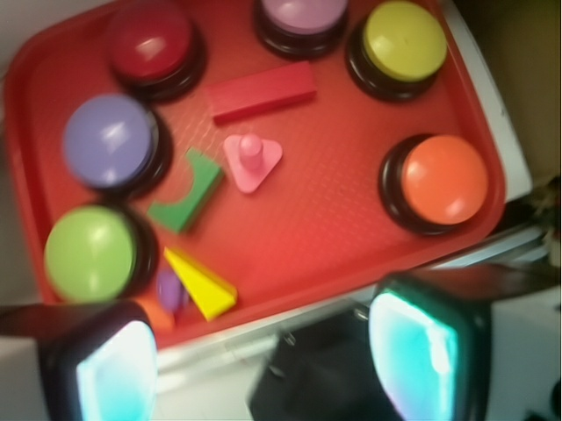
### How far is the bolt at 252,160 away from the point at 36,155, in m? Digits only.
0.203

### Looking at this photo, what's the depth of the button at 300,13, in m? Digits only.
0.229

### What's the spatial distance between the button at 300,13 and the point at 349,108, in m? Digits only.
0.088

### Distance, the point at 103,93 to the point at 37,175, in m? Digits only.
0.095

